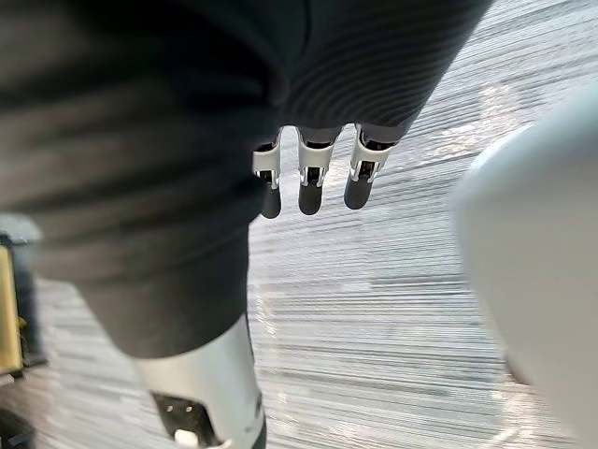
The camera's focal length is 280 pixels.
Prompt: How far does the camera sit from the spot at pixel (316, 70)? Give it in centimeters. Round it. Reply in plain English.
Response: The z-distance from the camera to the spot at pixel (316, 70) is 7 centimetres.

Prompt: How far does the camera sit from the spot at pixel (131, 67)? Give it in centimeters. Round it. Reply in plain English.
Response: The z-distance from the camera to the spot at pixel (131, 67) is 4 centimetres.

Prompt: How far does the camera sit from the spot at pixel (545, 161)? Give it in centimeters. Round it. Reply in plain English.
Response: The z-distance from the camera to the spot at pixel (545, 161) is 14 centimetres.

Prompt: How far does the camera sit from the spot at pixel (163, 291)? Give it in centimeters. Round it. Reply in plain English.
Response: The z-distance from the camera to the spot at pixel (163, 291) is 6 centimetres.

